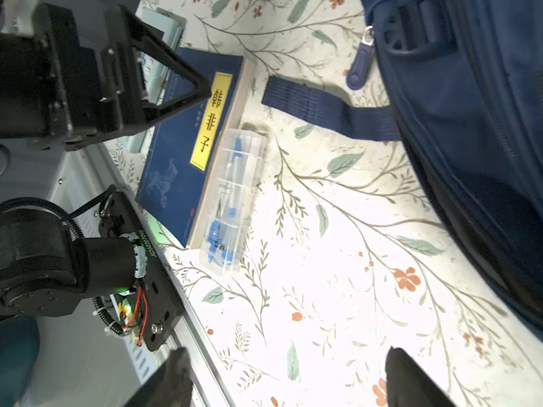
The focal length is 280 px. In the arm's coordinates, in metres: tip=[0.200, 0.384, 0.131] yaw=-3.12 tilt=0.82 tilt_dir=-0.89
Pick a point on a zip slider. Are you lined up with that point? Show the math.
Zip slider: pixel (357, 75)
Going straight down, the gripper lands at: (383, 303)
Error right in the image ≈ -0.009 m
Error up in the image ≈ 0.152 m
Image right, in the arm's axes = (cos(yaw), sin(yaw)) = (cos(-3.12), sin(-3.12)) = (-1.000, -0.022)
Image up, in the arm's axes = (-sin(yaw), cos(yaw)) = (0.022, -1.000)
Move = error right × image right + error up × image up = -0.009 × (-1.000, -0.022) + 0.152 × (0.022, -1.000) = (0.012, -0.152) m
Goal = tip + move = (0.200, 0.384) + (0.012, -0.152) = (0.212, 0.232) m
Distance to move = √(0.012² + (-0.152)²) = 0.152 m
Lined up (within 0.02 m)? 0.152 ≥ 0.02, so no
